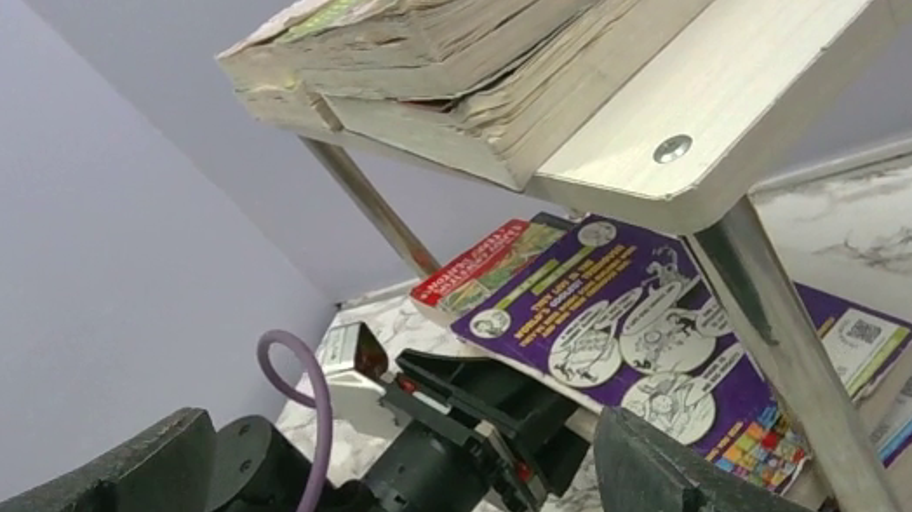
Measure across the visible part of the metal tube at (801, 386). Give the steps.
Real size ≈ 2.1 cm
Endpoints: (778, 398), (834, 370)
Apparent size = √((834 - 778)² + (398 - 370)²) = 63 px
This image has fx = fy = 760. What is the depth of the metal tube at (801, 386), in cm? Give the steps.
Depth = focal length · real size / apparent size = 760 · 2.1 / 63 = 25.3 cm
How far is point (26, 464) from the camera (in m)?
0.810
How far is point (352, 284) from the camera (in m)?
1.132
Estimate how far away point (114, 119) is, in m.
0.965
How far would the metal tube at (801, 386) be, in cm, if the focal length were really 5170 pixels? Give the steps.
Depth = focal length · real size / apparent size = 5170 · 2.1 / 63 = 172.3 cm
